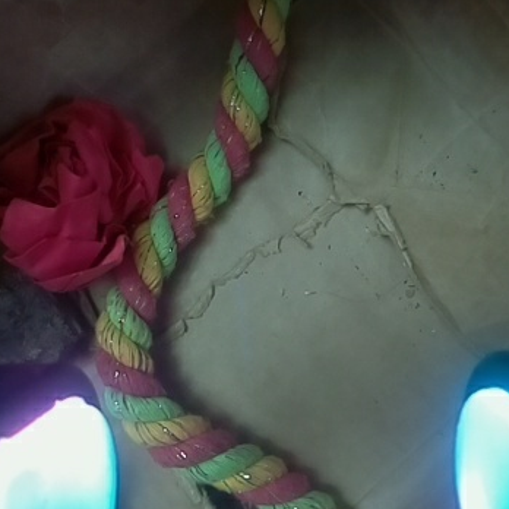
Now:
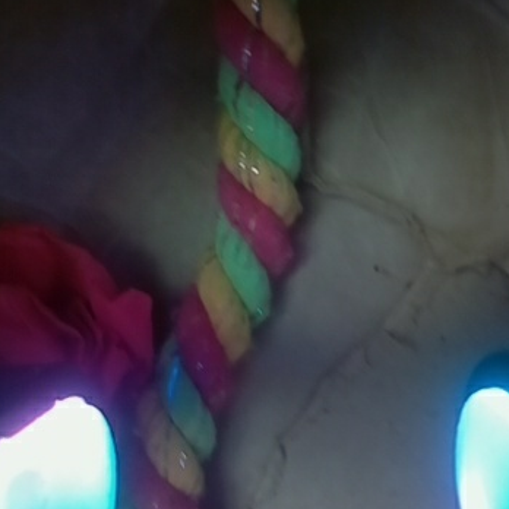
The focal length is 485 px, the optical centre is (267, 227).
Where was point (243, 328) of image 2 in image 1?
[208, 202]
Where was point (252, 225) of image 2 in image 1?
[228, 141]
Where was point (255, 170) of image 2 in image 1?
[238, 108]
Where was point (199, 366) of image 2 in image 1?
[176, 216]
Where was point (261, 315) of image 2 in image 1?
[221, 198]
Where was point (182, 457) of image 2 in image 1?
[154, 265]
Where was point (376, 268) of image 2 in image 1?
[299, 192]
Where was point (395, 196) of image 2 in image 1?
[322, 152]
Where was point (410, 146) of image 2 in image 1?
[340, 123]
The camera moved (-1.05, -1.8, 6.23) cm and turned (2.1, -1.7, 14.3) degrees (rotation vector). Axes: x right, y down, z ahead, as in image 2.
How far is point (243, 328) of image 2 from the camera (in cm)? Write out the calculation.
Match in image 1: (208, 202)
Lens distortion: small
Corrected for the turn = (208, 202) rotated by (-2.1, 1.7, -14.3) degrees = (220, 233)
Parallax in y = 233 - 328 = -95 px
Pixels from centre = 233 - 227 = 6 px
Depth = (focal length · move down - pixels from centre · move ahead) / parallax = (485 · (-1.8) - 6 · 6.23) / (-95) = (-873 - 37.38) / (-95) = -910.38 / (-95) = 9.6 cm
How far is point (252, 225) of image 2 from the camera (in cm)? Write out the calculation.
Match in image 1: (228, 141)
Lens distortion: small
Corrected for the turn = (228, 141) rotated by (-2.1, 1.7, -14.3) degrees = (225, 170)
Parallax in y = 170 - 225 = -55 px
Pixels from centre = 170 - 227 = -57 px
Depth = (focal length · move down - pixels from centre · move ahead) / parallax = (485 · (-1.8) - (-57) · 6.23) / (-55) = (-873 - (-355.11)) / (-55) = -517.89 / (-55) = 9.4 cm
